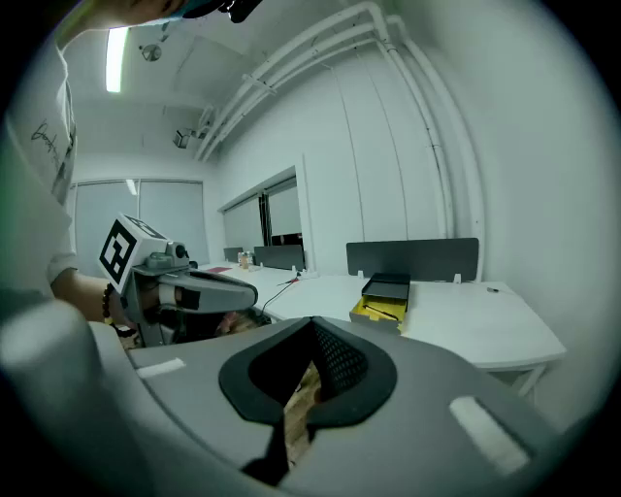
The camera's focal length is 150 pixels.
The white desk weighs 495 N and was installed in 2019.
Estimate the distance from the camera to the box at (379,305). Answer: 0.59 m.
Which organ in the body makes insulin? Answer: The pancreas
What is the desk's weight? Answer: 495 N
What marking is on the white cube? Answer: A black and white square fiducial pattern
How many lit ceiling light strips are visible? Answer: One
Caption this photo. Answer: A fisheye view of a white room with long desks, dividers and a person holding a gripper device.
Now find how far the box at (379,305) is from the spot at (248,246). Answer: 2.10 m.
